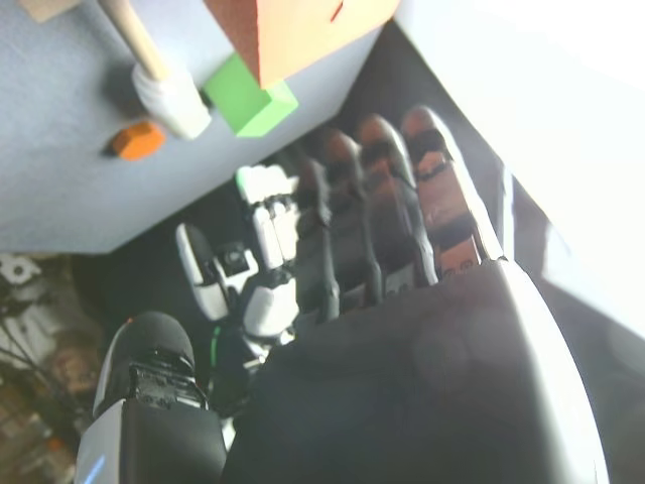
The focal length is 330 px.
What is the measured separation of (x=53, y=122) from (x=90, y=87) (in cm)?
4.5

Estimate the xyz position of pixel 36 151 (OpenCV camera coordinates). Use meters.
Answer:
(-0.274, -0.094, 0.289)

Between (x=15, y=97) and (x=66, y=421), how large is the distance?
222.8 cm

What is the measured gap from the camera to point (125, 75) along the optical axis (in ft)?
0.904

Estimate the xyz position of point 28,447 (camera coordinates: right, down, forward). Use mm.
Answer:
(-1680, 1008, 1701)

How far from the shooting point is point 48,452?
171.9cm

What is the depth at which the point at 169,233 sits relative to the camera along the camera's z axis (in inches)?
31.02

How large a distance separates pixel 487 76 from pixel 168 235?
0.736 m

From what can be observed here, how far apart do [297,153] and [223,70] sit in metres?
0.515

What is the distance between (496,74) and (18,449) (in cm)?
263.1

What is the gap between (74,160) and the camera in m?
0.338

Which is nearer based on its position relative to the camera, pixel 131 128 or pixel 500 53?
pixel 131 128

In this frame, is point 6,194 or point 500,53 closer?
point 6,194

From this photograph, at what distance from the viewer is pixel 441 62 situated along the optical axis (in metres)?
0.576

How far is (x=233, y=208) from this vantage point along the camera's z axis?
81.4cm

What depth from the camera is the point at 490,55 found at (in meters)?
0.509

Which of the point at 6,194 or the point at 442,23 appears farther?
the point at 442,23

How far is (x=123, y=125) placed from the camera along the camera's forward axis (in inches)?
13.28

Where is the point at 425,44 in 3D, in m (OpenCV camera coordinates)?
(0.140, -0.369, 0.574)

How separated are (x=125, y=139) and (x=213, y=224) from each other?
464 millimetres

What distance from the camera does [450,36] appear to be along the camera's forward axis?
53.3 cm
